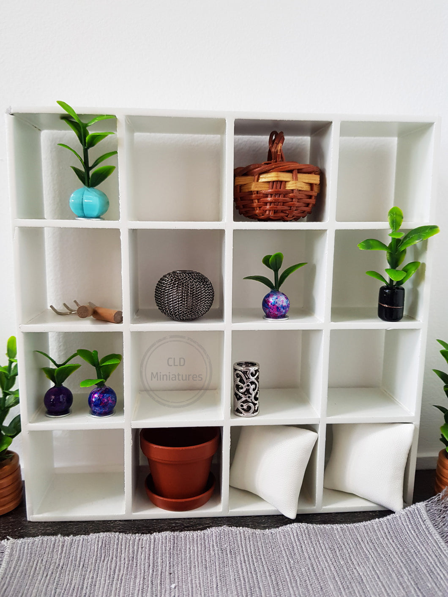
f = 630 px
Which one is farther, camera-wise: the point at (299, 364) or the metal mesh sphere?
a. the point at (299, 364) b. the metal mesh sphere
a

The white leather cushion @ (370, 461) and the white pillow @ (273, 463): distance?
a. 3.3 cm b. 6.7 cm
a

Give the depth of the terracotta flower pot @ (180, 458) relative to the camera.
a. 20.4 cm b. 46.2 cm c. 30.7 cm
a

From where this photo was taken, how far away is the white leather cushion @ (370, 461)?
a. 46.9 cm b. 14.1 cm c. 31.5 cm d. 21.1 cm
d

